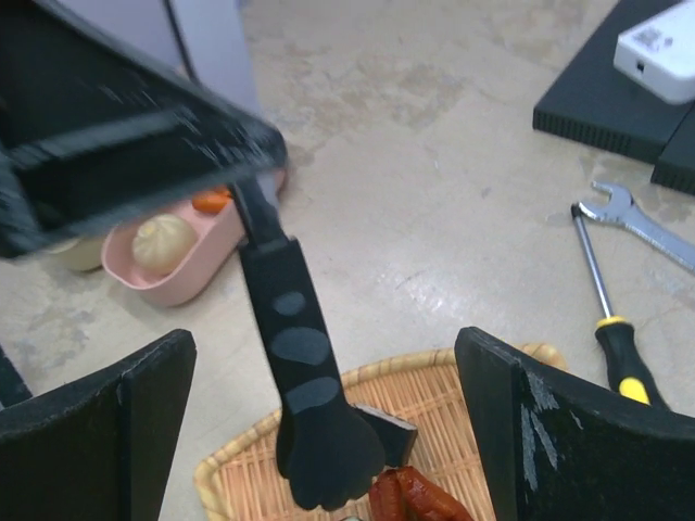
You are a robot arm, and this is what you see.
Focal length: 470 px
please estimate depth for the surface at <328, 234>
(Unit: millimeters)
Roughly 409 millimeters.
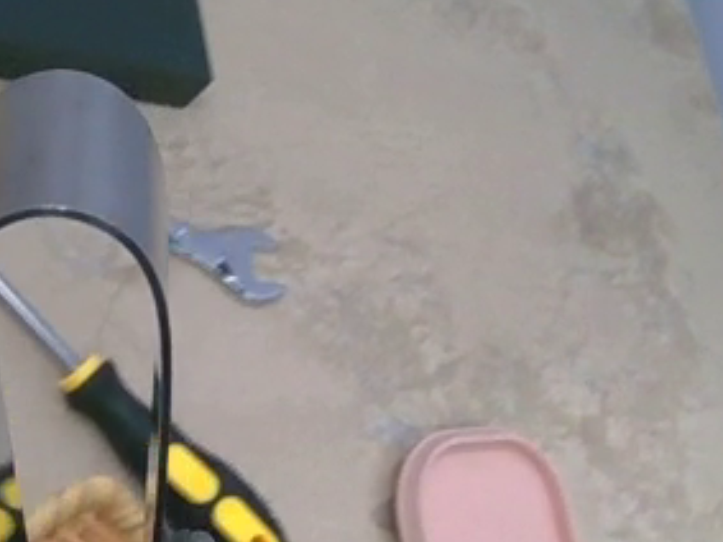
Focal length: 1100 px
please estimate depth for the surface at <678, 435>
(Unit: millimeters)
Roughly 610 millimeters.
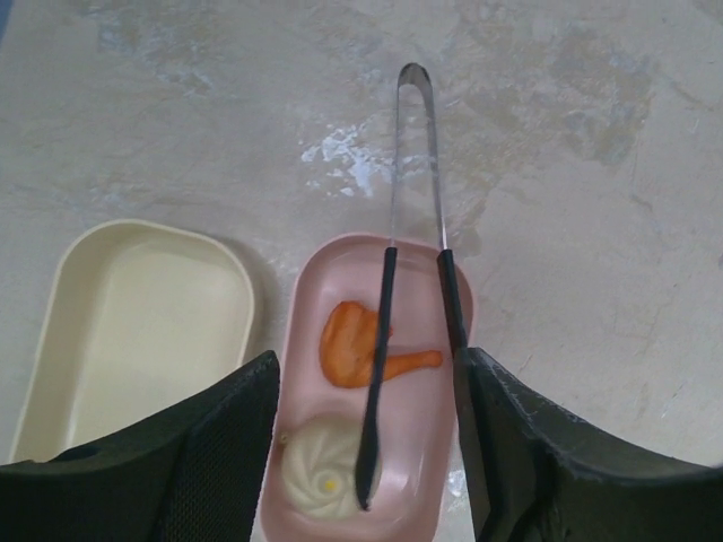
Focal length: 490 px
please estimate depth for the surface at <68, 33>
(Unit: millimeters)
Roughly 303 millimeters.
